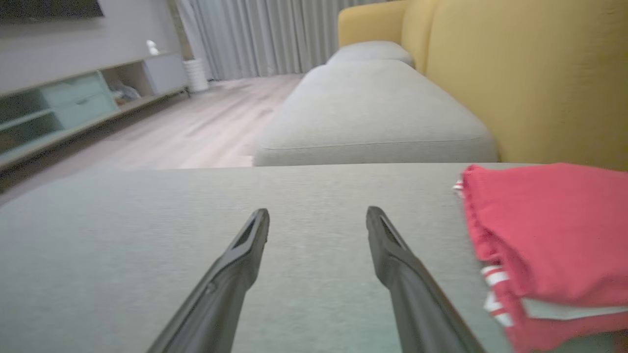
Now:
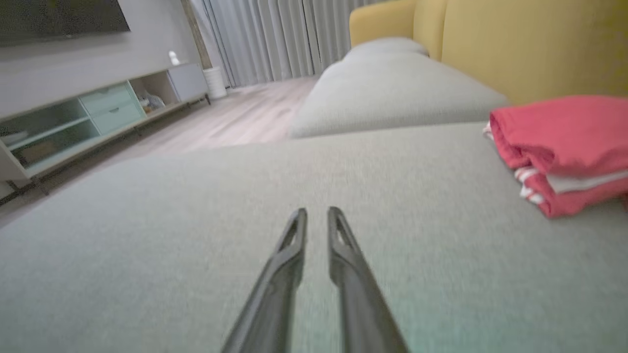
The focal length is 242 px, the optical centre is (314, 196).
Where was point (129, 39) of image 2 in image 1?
[103, 25]
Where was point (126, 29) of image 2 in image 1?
[100, 14]
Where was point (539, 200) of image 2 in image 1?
[507, 322]
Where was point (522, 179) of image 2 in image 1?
[490, 282]
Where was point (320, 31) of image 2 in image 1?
[309, 28]
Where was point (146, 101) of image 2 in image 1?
[119, 92]
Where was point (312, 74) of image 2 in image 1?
[299, 72]
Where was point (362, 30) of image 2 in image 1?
[350, 31]
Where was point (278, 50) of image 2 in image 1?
[264, 44]
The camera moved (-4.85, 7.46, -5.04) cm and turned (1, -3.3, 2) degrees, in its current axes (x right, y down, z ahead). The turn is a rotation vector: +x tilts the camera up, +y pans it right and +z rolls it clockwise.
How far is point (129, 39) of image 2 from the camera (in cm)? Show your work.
Match in image 1: (103, 25)
Lens distortion: too large to triangulate
Estimated depth ≈ 223.3 cm
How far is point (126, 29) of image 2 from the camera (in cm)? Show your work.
Match in image 1: (100, 14)
Lens distortion: too large to triangulate
Estimated depth ≈ 213.7 cm
